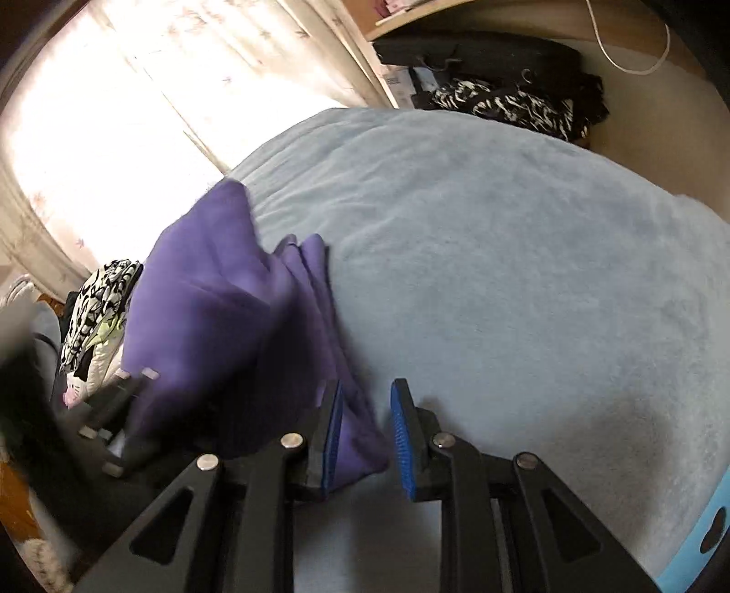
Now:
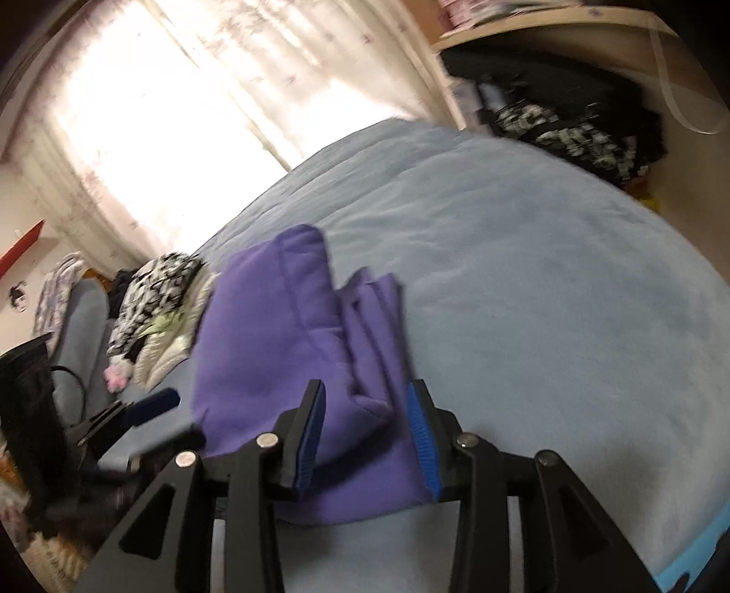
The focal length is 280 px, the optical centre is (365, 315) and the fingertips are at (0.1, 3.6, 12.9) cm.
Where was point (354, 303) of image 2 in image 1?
[279, 264]
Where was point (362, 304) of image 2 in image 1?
[286, 262]
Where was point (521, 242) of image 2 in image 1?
[454, 184]
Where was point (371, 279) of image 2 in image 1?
[297, 242]
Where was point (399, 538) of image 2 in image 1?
[354, 519]
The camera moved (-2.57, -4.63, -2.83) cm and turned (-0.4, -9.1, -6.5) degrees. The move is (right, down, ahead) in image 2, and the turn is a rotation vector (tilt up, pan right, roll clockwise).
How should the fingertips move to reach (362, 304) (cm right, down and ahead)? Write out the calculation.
In image 1: (286, 262)
Lens distortion: small
Corrected for the turn = (286, 262) rotated by (0.4, 9.1, 6.5) degrees = (339, 256)
Disparity in y = 256 - 304 = -48 px
Pixels from centre = 256 - 315 = -59 px
Depth = (focal length * move down - pixels from centre * move ahead) / disparity = (280 * (-4.63) - (-59) * (-2.83)) / (-48) = (-1296.4 - 166.97) / (-48) = -1463.37 / (-48) = 30.5 cm
Right of the camera = (x - centre x) * depth / focal length = (362 - 365) * 30.5 / 280 = -0.3 cm
Down from the camera = (y - centre y) * depth / focal length = (304 - 315) * 30.5 / 280 = -1.2 cm
From the fingertips = (right, down, depth) - fingertips = (-0.3, -1.2, 30.5) - (0.1, 3.6, 12.9) = (-0.4, -4.8, 17.6) cm
Between the fingers? no
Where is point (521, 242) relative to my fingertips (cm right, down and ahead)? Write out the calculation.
In image 1: (454, 184)
Lens distortion: too large to triangulate
Estimated depth: about 27.4 cm
Right of the camera: about 17.6 cm
Down from the camera: about -8.2 cm
From the fingertips = (right, down, depth) - fingertips = (17.6, -8.2, 27.4) - (0.1, 3.6, 12.9) = (17.5, -11.8, 14.5) cm
Between the fingers? no
